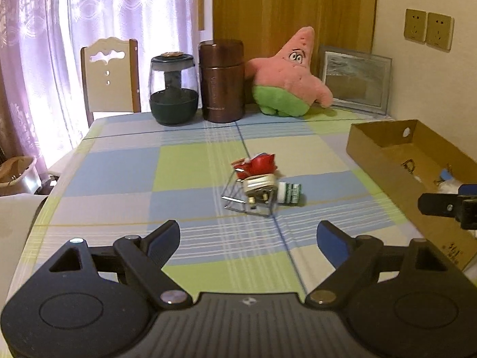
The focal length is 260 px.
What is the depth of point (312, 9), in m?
0.602
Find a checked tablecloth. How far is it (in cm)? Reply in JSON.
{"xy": [188, 167], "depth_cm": 45.0}
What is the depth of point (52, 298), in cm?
4.6
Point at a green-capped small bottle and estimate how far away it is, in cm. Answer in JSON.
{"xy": [290, 194], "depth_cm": 35.9}
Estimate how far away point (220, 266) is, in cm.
28.2
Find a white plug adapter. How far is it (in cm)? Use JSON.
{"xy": [258, 184], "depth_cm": 36.0}
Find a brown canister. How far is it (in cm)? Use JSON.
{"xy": [222, 80], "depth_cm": 56.2}
